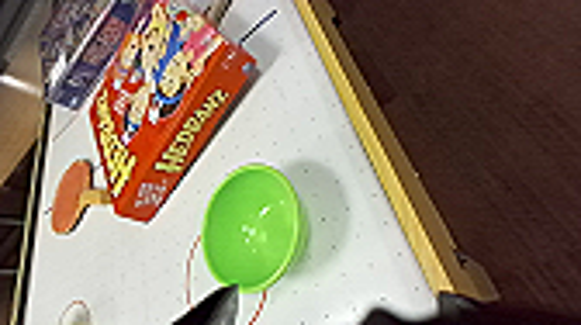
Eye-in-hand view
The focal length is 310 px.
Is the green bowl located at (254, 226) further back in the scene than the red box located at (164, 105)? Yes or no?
no

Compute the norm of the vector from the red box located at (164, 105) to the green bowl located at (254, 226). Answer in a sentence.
The direct distance between the red box located at (164, 105) and the green bowl located at (254, 226) works out to 19.6cm.

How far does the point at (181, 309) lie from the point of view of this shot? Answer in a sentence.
The distance between the lens and the point at (181, 309) is 36.4cm.

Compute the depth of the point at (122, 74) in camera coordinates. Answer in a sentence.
From the viewpoint of this photo, the point at (122, 74) is 49.9cm away.

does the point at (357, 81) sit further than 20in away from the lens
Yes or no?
no

